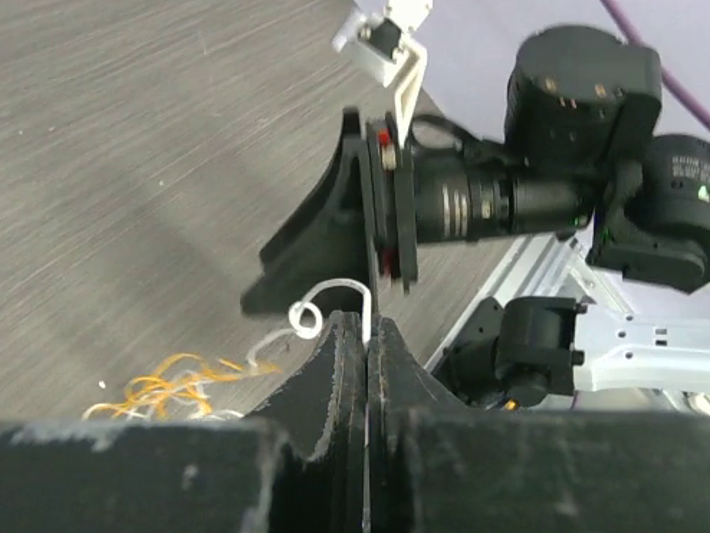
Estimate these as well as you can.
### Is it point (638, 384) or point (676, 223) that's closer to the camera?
point (676, 223)

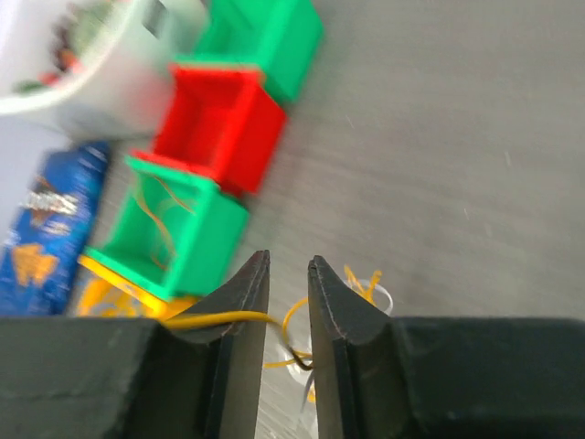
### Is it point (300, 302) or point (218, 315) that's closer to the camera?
point (218, 315)

